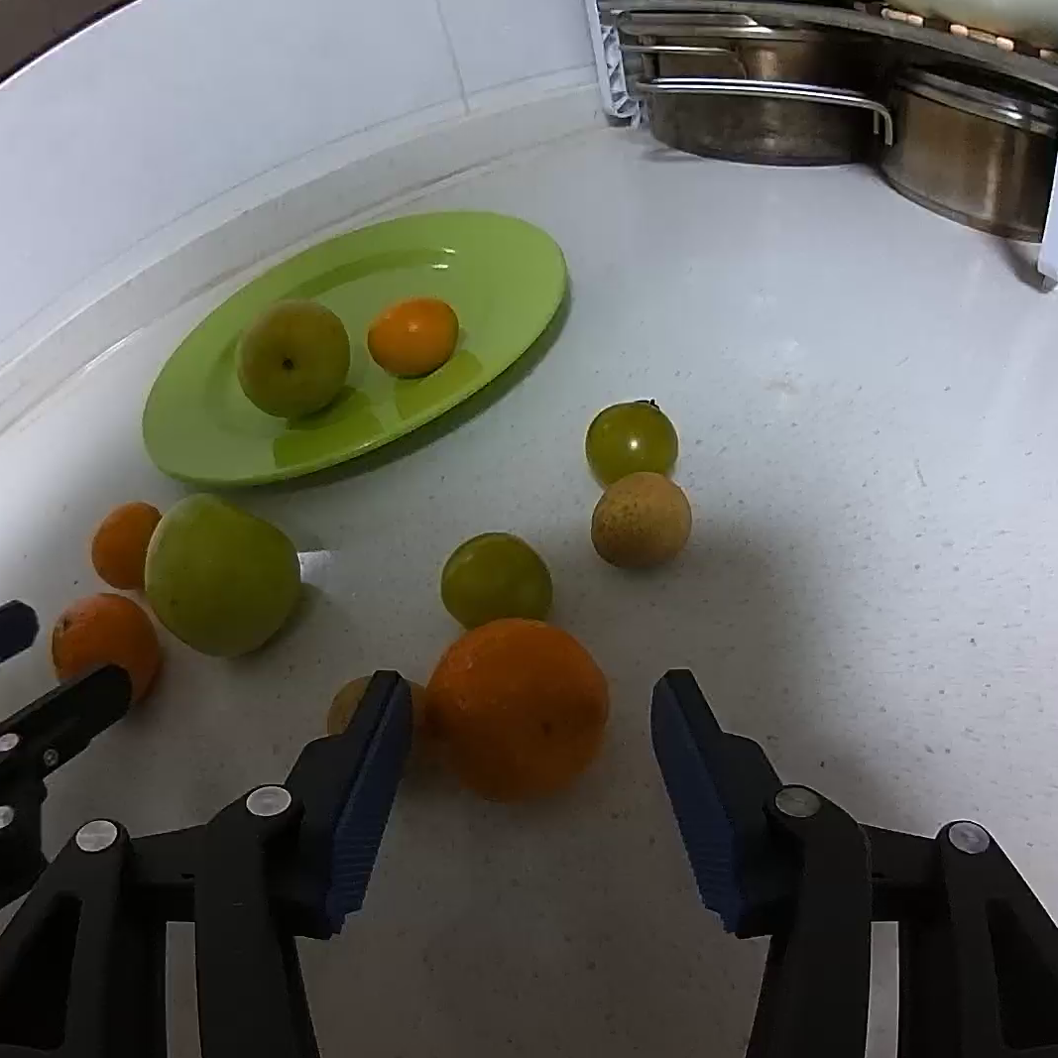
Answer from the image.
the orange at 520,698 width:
38 mm.
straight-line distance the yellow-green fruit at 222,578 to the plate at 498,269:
204 mm.
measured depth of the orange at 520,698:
118 mm.
